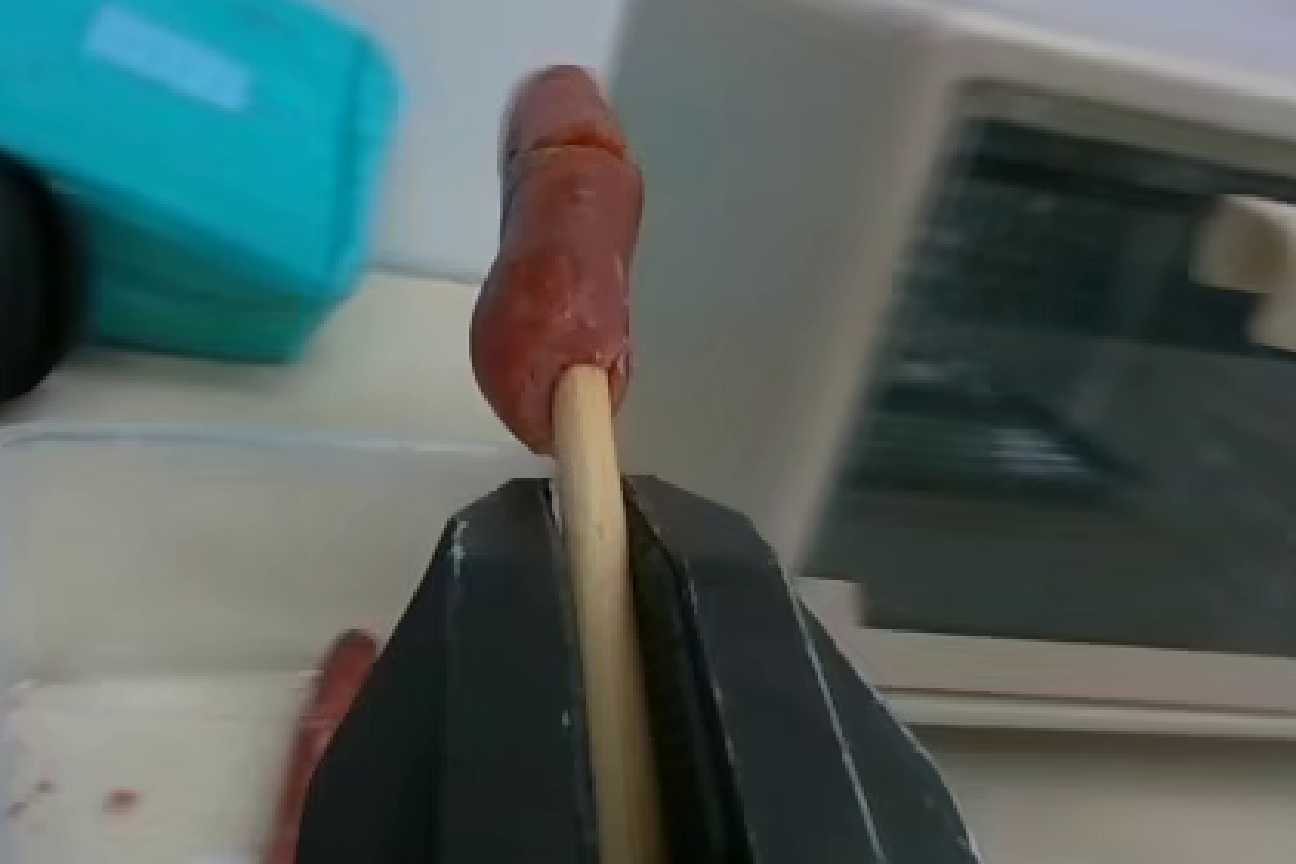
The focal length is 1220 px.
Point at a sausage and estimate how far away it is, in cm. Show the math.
Location: (553, 288)
Opposite edges: (499, 255), (628, 266)
Size in pixels = √((628 - 499)² + (266 - 255)²) = 129 px
Real size ≈ 1.3 cm
Depth = focal length · real size / size in pixels = 1220 · 1.3 / 129 = 12.3 cm
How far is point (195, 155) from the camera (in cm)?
47.8
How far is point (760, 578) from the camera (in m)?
0.076
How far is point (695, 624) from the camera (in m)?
0.071
